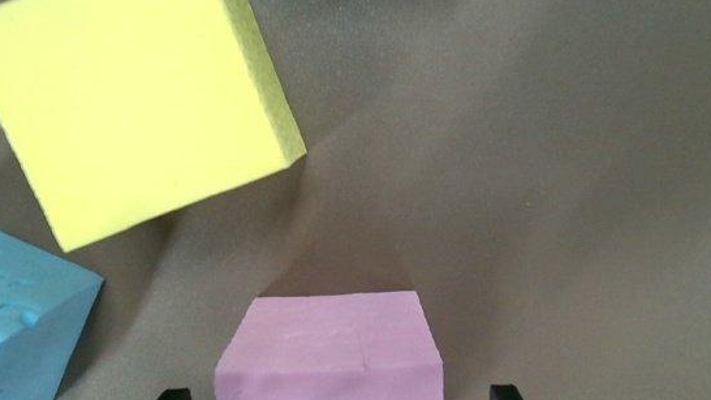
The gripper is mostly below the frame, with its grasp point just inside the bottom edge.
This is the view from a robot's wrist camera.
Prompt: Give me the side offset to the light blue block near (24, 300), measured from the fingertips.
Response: left 9.7 cm

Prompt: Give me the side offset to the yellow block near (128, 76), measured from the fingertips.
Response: left 4.9 cm

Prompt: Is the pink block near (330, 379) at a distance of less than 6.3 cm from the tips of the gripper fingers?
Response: yes

